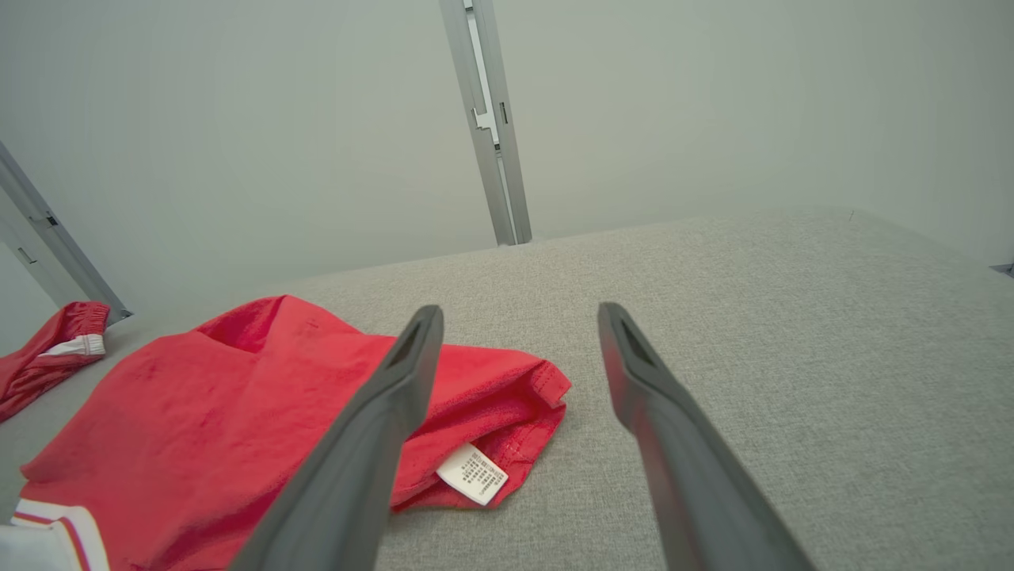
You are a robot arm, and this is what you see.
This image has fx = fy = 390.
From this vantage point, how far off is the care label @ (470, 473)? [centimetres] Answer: About 21 centimetres
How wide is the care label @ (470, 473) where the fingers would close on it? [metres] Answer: About 0.03 metres
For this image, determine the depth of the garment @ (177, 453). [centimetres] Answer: About 24 centimetres
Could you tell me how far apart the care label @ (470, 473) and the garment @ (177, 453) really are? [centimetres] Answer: About 20 centimetres
